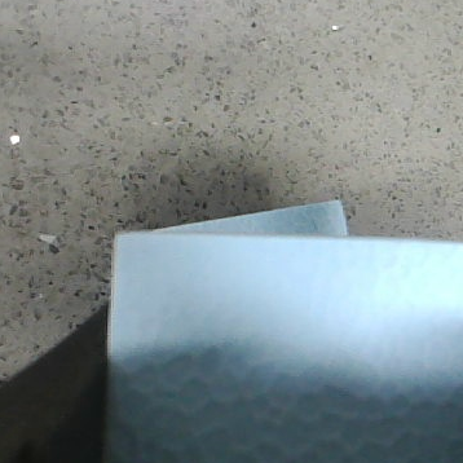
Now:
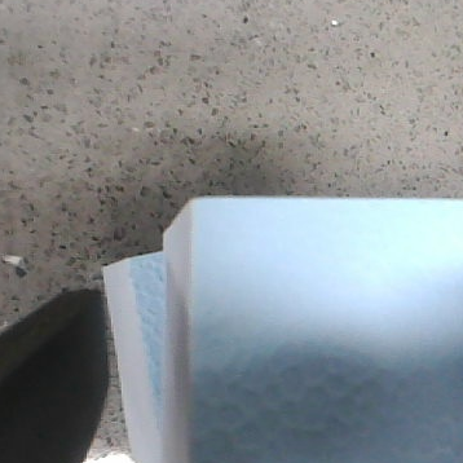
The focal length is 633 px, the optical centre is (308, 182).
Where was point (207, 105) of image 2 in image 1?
[219, 102]
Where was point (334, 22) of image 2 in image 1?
[334, 27]
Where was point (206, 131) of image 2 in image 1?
[218, 125]
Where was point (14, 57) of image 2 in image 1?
[48, 57]
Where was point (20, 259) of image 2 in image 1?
[53, 238]
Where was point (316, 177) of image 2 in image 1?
[318, 169]
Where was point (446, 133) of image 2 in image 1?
[438, 130]
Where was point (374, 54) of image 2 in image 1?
[371, 57]
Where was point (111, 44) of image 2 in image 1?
[133, 46]
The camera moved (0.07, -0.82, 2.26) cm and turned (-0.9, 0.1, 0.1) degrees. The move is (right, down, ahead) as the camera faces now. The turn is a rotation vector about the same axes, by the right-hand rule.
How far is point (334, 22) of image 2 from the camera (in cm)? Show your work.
Match in image 1: (334, 27)
Lens distortion: small
Corrected for the turn = (334, 27) rotated by (0.9, -0.1, -0.1) degrees = (333, 16)
Shift in y = 16 - 22 = -6 px, too small to triangulate
Depth ≈ 25.8 cm
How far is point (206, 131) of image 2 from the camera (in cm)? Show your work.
Match in image 1: (218, 125)
Lens distortion: small
Corrected for the turn = (218, 125) rotated by (0.9, -0.1, -0.1) degrees = (217, 115)
Shift in y = 115 - 131 = -16 px
Pixels from centre = 115 - 182 = -67 px
Depth = (focal length · move down - pixels from centre · move ahead) / shift = (633 · (-0.82) - (-67) · 2.26) / (-16) = (-519.06 - (-151.42)) / (-16) = -367.64 / (-16) = 23.0 cm
